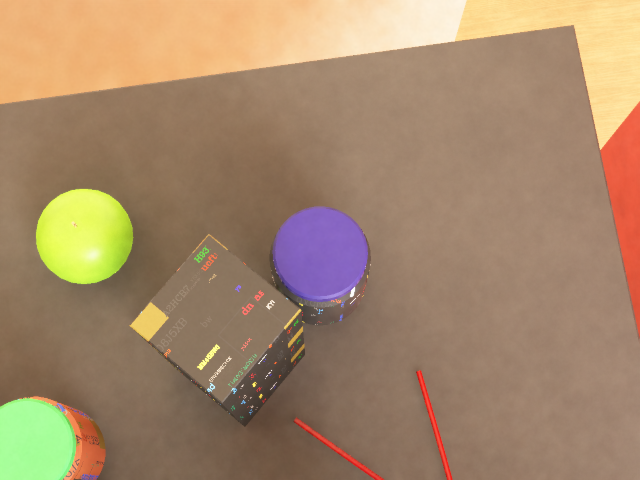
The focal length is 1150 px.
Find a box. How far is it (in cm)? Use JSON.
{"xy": [224, 329], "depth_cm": 72.4}
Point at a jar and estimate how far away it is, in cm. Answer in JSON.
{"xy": [321, 263], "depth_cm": 85.2}
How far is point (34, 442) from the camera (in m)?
0.818
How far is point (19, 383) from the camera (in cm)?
94.7
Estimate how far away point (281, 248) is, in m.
0.854
